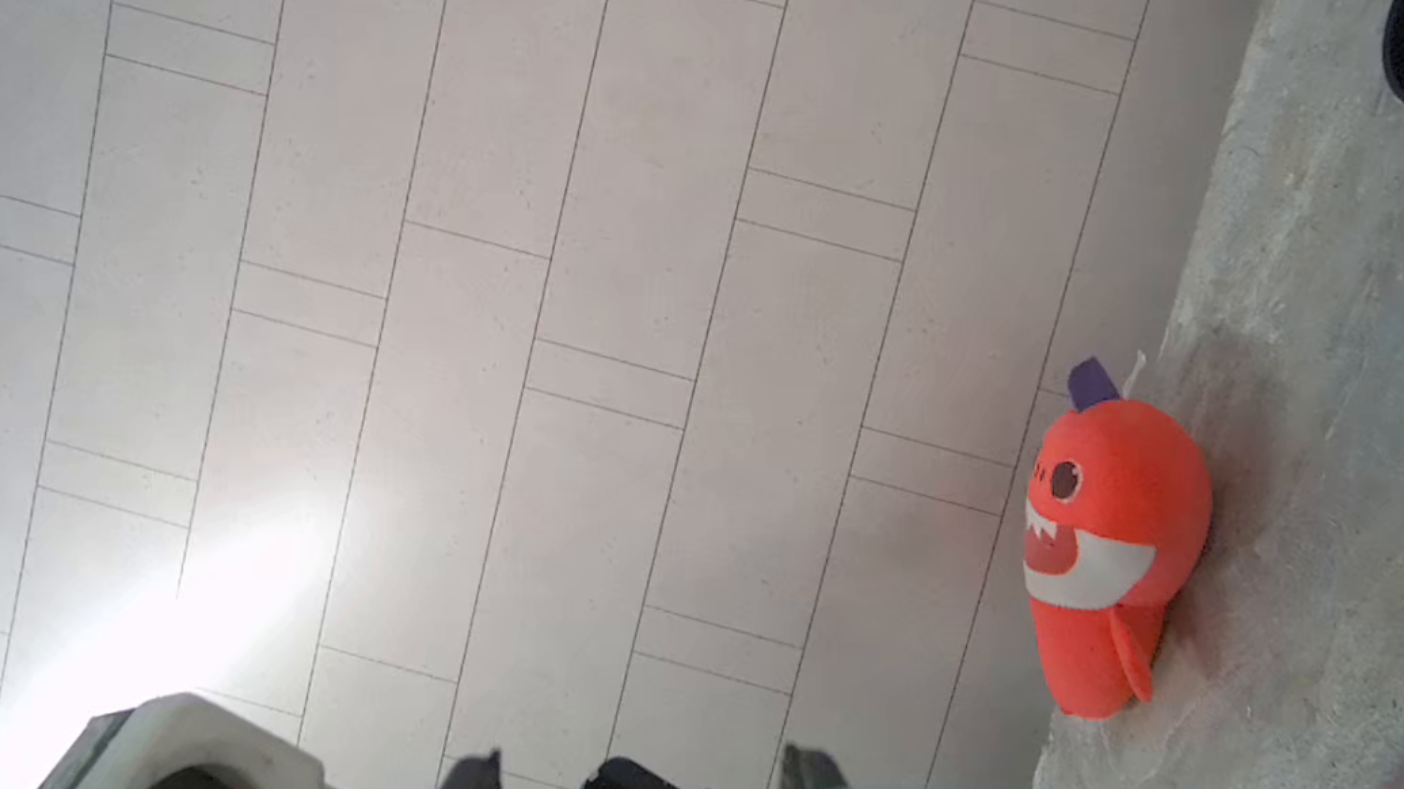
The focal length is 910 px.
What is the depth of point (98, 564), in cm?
76.3
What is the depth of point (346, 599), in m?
0.754
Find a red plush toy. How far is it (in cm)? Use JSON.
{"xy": [1123, 476], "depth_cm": 50.7}
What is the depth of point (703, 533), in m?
0.731
